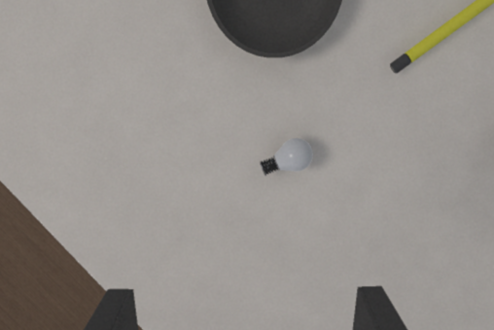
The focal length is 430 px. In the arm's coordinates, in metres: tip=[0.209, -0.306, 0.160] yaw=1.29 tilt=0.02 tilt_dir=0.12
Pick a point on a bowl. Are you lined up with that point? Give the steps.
Bowl: pixel (274, 8)
Where the gripper would land: (243, 133)
Error right in the picture ≈ 0.021 m
Error up in the picture ≈ 0.084 m
Picture right, in the arm's axes = (cos(yaw), sin(yaw)) = (cos(1.29), sin(1.29)) = (0.277, 0.961)
Picture up, in the arm's axes = (-sin(yaw), cos(yaw)) = (-0.961, 0.277)
Move = error right · picture right + error up · picture up = 0.021 · (0.277, 0.961) + 0.084 · (-0.961, 0.277) = (-0.075, 0.043) m
Target = tip + move = (0.209, -0.306) + (-0.075, 0.043) = (0.134, -0.263) m
Length of the move = √((-0.075)² + 0.043²) = 0.086 m
Lined up (within 0.02 m)? 0.086 ≥ 0.02, so no
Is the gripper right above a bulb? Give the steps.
Bulb: pixel (289, 157)
Where the gripper would land: (243, 133)
Error right in the picture ≈ 0.031 m
Error up in the picture ≈ -0.010 m
Picture right, in the arm's axes = (cos(yaw), sin(yaw)) = (cos(1.29), sin(1.29)) = (0.277, 0.961)
Picture up, in the arm's axes = (-sin(yaw), cos(yaw)) = (-0.961, 0.277)
Move = error right · picture right + error up · picture up = 0.031 · (0.277, 0.961) + (-0.010) · (-0.961, 0.277) = (0.018, 0.027) m
Target = tip + move = (0.209, -0.306) + (0.018, 0.027) = (0.227, -0.279) m
Length of the move = √(0.018² + 0.027²) = 0.032 m
Lined up (within 0.02 m)? 0.032 ≥ 0.02, so no
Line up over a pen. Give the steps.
Pen: pixel (459, 19)
Where the gripper would land: (243, 133)
Error right in the picture ≈ 0.140 m
Error up in the picture ≈ 0.078 m
Picture right, in the arm's axes = (cos(yaw), sin(yaw)) = (cos(1.29), sin(1.29)) = (0.277, 0.961)
Picture up, in the arm's axes = (-sin(yaw), cos(yaw)) = (-0.961, 0.277)
Move = error right · picture right + error up · picture up = 0.140 · (0.277, 0.961) + 0.078 · (-0.961, 0.277) = (-0.036, 0.156) m
Target = tip + move = (0.209, -0.306) + (-0.036, 0.156) = (0.173, -0.150) m
Length of the move = √((-0.036)² + 0.156²) = 0.160 m
Lined up before the move (within 0.02 m)? 0.160 ≥ 0.02, so no
